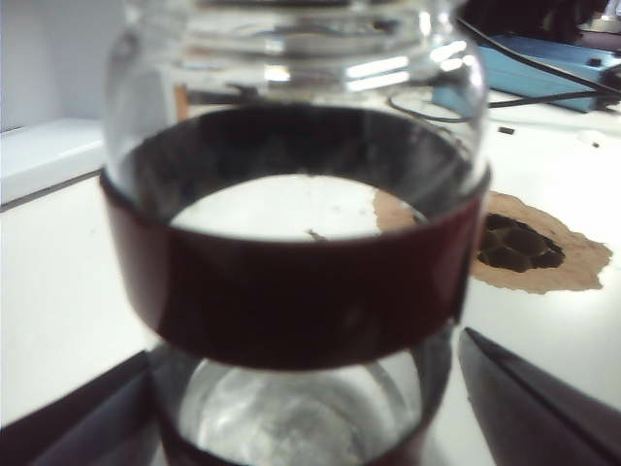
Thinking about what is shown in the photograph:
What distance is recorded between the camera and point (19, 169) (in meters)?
0.244

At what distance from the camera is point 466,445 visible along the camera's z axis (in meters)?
0.144

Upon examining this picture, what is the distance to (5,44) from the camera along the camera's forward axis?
0.751 feet

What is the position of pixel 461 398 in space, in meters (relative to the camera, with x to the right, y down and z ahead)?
(0.051, 0.058, 0.158)

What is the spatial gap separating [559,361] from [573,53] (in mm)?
405

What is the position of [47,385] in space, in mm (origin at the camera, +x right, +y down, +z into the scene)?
(-99, 55, 161)

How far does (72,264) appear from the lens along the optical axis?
0.215m

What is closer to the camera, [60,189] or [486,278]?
[486,278]

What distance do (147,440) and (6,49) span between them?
25.3 cm

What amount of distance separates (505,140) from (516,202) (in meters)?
0.095

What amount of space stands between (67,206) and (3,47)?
0.088 m

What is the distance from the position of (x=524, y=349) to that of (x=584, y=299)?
0.157 feet

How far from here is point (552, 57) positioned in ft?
1.475

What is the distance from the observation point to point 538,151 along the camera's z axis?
33.2 cm

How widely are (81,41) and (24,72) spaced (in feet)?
0.120

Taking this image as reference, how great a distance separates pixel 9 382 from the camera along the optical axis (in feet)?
0.531

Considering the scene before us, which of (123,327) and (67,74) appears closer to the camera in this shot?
(123,327)

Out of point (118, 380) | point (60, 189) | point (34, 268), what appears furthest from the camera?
point (60, 189)

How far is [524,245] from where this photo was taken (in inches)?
9.27

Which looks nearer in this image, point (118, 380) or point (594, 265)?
point (118, 380)

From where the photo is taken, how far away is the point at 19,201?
0.246 m

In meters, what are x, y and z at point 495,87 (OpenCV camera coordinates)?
(0.184, -0.153, 0.463)

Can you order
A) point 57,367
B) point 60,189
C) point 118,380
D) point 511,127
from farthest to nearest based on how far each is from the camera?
point 511,127
point 60,189
point 57,367
point 118,380
